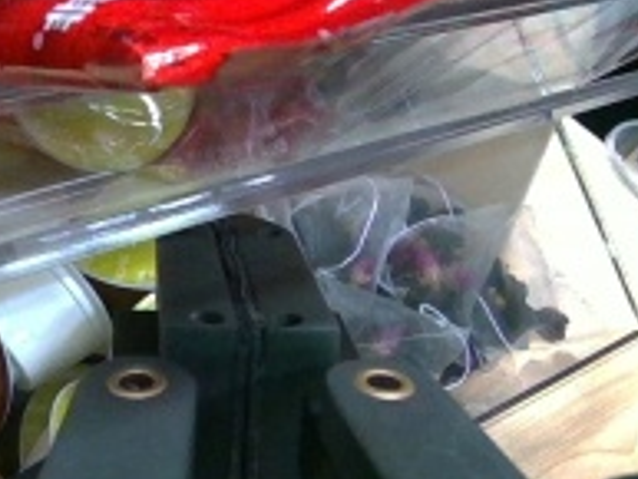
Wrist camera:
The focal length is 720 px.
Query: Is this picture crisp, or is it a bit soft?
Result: A bit soft and blurry
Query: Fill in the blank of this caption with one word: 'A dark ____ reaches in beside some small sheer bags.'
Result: Gripper
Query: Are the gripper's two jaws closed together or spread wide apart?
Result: Closed together
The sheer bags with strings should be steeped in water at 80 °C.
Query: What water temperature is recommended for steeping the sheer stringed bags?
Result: 80 °C
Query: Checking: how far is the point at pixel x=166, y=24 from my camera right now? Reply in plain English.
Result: Close to 4.8 centimetres.
